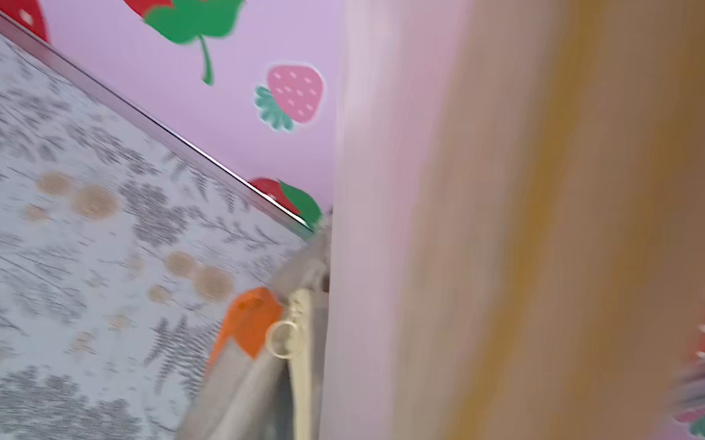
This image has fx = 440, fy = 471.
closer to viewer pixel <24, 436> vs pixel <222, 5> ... Pixel <24, 436>
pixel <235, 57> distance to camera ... 48.8 centimetres
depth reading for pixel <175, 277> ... 48.0 centimetres
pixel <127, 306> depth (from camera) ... 44.4 centimetres
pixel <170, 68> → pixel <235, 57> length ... 9.7 centimetres
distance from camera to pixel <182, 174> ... 54.9 centimetres
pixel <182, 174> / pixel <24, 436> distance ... 29.5 centimetres
